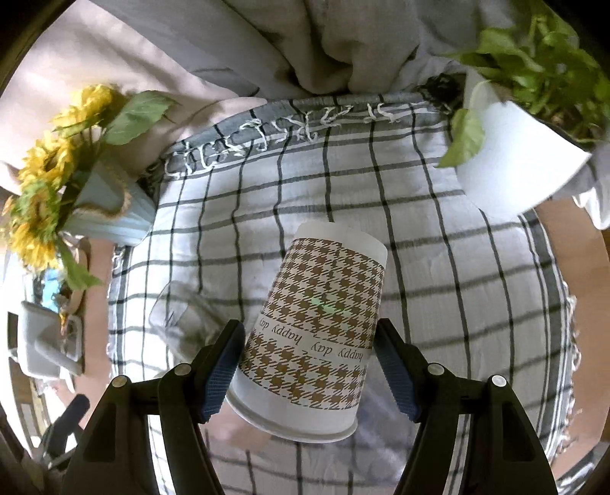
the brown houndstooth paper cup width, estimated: 5.2 cm
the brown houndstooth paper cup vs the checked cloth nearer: the brown houndstooth paper cup
